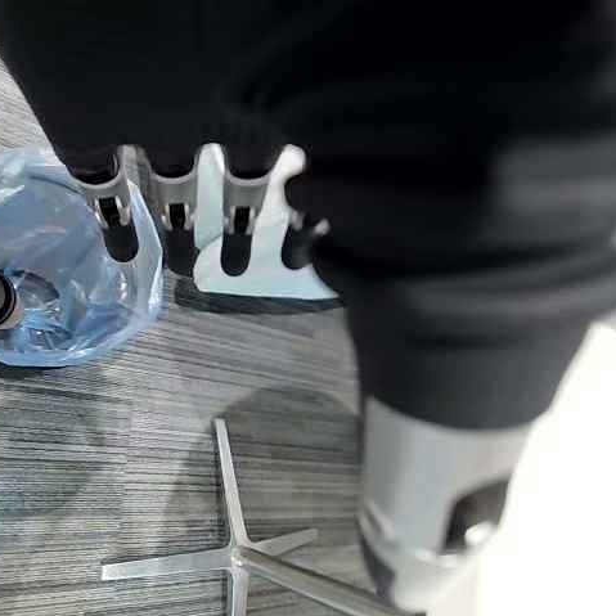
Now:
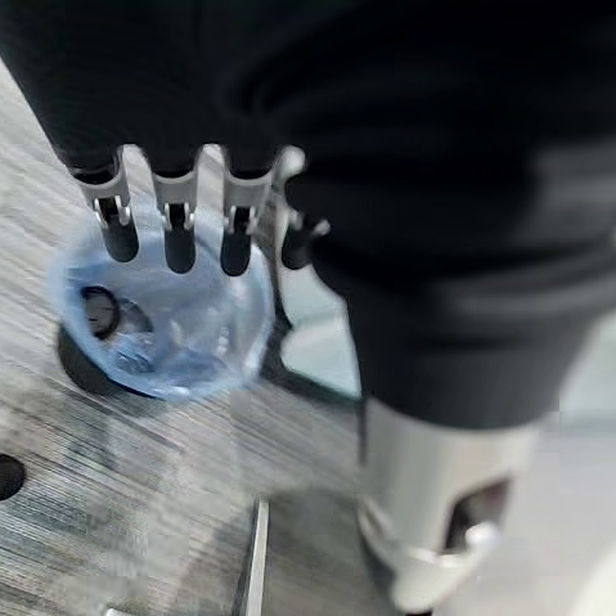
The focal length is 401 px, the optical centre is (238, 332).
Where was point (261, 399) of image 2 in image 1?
[190, 327]
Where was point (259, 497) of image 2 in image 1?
[213, 416]
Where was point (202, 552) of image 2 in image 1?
[176, 482]
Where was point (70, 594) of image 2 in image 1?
[61, 568]
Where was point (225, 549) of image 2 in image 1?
[196, 472]
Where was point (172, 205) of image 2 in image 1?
on the gripper
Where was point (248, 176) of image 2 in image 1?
on the gripper
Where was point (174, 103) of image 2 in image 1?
on the gripper
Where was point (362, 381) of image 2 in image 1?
on the gripper
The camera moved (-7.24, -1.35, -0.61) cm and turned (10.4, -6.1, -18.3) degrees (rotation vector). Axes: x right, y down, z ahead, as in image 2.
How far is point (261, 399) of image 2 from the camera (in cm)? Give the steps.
Same point in image 1: (190, 327)
Lens distortion: small
Corrected for the turn = (190, 327) rotated by (-10.4, 6.1, 18.3) degrees = (224, 391)
Disparity in x = 224 - 261 = -37 px
Pixels from centre = 224 - 238 = -14 px
Depth = (focal length * move right - pixels from centre * move ahead) / disparity = (401 * (-7.24) - (-14) * (-0.61)) / (-37) = (-2903.24 - 8.54) / (-37) = -2911.78 / (-37) = 78.7 cm
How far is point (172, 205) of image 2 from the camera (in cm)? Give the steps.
Same point in image 1: it moves with the camera, so can't triangulate
Estimated depth ~ 15.6 cm
